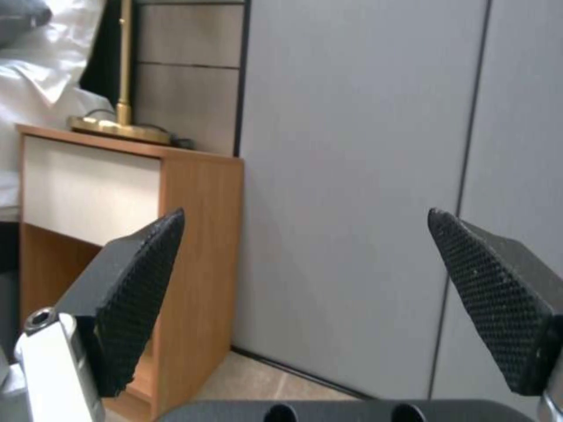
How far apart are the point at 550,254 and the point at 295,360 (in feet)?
2.047

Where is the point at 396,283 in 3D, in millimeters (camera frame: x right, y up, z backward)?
(286, -137, -698)

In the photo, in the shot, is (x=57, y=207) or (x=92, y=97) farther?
(x=92, y=97)

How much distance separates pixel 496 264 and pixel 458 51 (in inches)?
25.78

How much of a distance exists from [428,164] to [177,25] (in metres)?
0.742

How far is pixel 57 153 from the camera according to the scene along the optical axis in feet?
1.898

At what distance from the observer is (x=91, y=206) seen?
22.13 inches

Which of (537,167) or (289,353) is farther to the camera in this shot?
(289,353)

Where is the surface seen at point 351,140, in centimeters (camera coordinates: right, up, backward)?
(17.5, 12.9, -70.0)

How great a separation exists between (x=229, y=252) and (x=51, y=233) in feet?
1.397

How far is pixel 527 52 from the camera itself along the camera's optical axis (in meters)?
0.556

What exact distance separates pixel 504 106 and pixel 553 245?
0.776 feet

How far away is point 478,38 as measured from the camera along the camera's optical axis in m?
0.584

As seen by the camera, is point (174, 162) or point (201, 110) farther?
point (201, 110)

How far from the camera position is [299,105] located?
73.7 cm

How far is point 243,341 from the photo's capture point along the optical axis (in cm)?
87.8

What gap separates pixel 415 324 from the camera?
0.693 meters

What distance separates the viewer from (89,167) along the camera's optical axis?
1.810ft

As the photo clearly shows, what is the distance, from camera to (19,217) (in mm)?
634

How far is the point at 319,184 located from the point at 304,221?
0.086 meters

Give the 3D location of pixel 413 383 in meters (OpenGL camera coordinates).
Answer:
(0.336, -0.327, -0.710)
